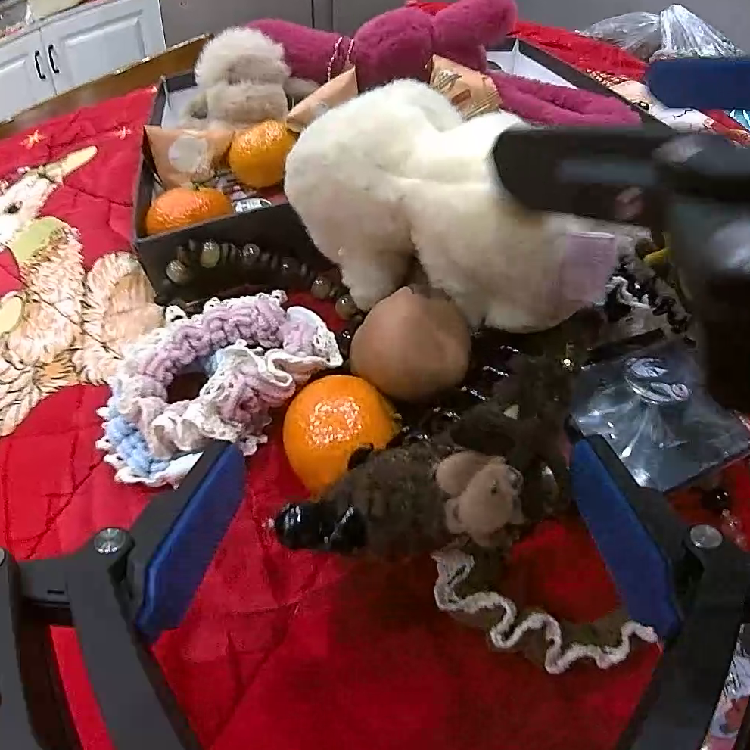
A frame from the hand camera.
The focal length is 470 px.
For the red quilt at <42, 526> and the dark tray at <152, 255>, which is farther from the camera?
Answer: The dark tray
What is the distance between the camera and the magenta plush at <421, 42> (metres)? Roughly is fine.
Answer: Approximately 0.24 metres
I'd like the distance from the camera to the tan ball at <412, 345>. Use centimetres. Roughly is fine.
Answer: Approximately 13 centimetres
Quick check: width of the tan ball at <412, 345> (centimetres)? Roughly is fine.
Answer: Approximately 3 centimetres
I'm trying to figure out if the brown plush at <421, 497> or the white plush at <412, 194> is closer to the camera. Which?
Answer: The brown plush
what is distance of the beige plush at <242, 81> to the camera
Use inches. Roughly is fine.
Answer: Approximately 9 inches
